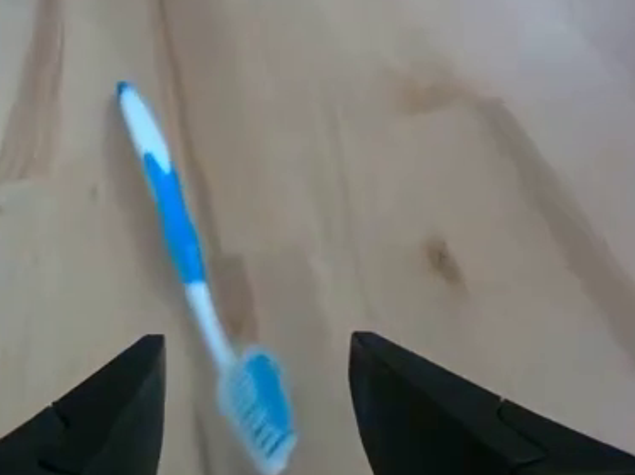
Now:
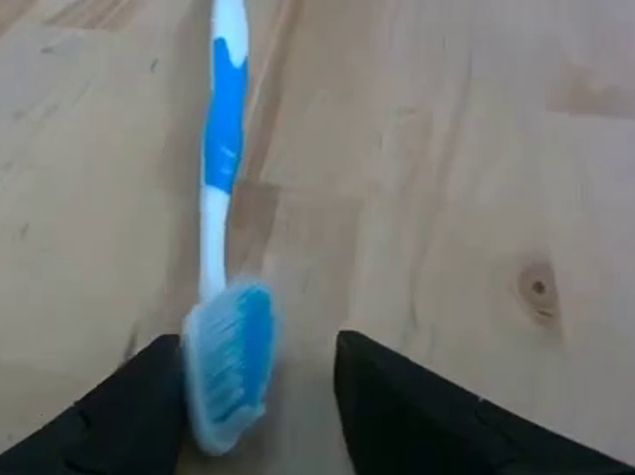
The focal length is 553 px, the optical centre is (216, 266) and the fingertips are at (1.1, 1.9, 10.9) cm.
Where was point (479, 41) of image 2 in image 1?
[325, 77]
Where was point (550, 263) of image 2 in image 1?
[443, 238]
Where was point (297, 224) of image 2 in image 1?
[265, 278]
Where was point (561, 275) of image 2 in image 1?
[453, 246]
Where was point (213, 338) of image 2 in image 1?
[242, 403]
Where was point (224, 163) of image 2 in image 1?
[190, 257]
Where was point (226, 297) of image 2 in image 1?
[239, 368]
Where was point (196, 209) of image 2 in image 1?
[186, 306]
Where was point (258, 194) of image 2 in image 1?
[227, 265]
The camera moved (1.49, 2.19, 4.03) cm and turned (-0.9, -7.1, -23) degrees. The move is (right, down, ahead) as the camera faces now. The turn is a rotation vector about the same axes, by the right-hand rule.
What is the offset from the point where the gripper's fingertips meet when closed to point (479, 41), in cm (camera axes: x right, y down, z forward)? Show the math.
Same point in image 1: (325, 77)
Lens distortion: small
Without the rotation = (325, 77) rotated by (0.9, 7.1, 23) degrees = (468, 134)
Parallax in y = 134 - 41 = 93 px
Pixels from centre = 134 - 266 = -132 px
Depth = (focal length · move down - pixels from centre · move ahead) / parallax = (553 · 2.19 - (-132) · 4.03) / 93 = (1211.07 - (-531.96)) / 93 = 1743.03 / 93 = 18.7 cm
Right of the camera = (x - centre x) · depth / focal length = (479 - 216) · 18.7 / 553 = 8.9 cm
Down from the camera = (y - centre y) · depth / focal length = (41 - 266) · 18.7 / 553 = -7.6 cm
Offset = (right, down, depth) - fingertips = (8.9, -7.6, 18.7) - (1.1, 1.9, 10.9) = (7.8, -9.5, 7.8) cm
Between the fingers? no
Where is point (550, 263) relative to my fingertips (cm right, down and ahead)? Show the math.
Same point in image 1: (443, 238)
Lens distortion: small
Without the rotation = (443, 238) rotated by (0.9, 7.1, 23) degrees = (520, 338)
Parallax in y = 338 - 263 = 75 px
Pixels from centre = 338 - 266 = 72 px
Depth = (focal length · move down - pixels from centre · move ahead) / parallax = (553 · 2.19 - 72 · 4.03) / 75 = (1211.07 - 290.16) / 75 = 920.91 / 75 = 12.3 cm
Right of the camera = (x - centre x) · depth / focal length = (550 - 216) · 12.3 / 553 = 7.4 cm
Down from the camera = (y - centre y) · depth / focal length = (263 - 266) · 12.3 / 553 = -0.1 cm
Offset = (right, down, depth) - fingertips = (7.4, -0.1, 12.3) - (1.1, 1.9, 10.9) = (6.3, -2.0, 1.4) cm
Between the fingers? no
